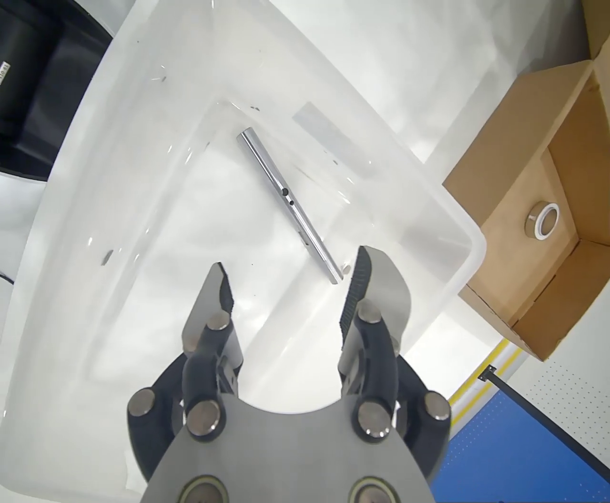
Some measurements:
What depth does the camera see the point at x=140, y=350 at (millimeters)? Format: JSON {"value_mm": 214}
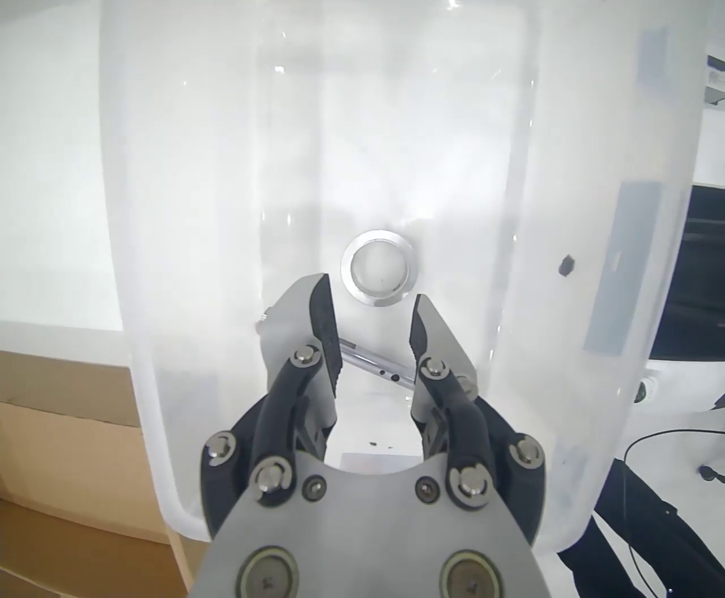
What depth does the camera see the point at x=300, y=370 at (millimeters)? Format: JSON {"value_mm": 89}
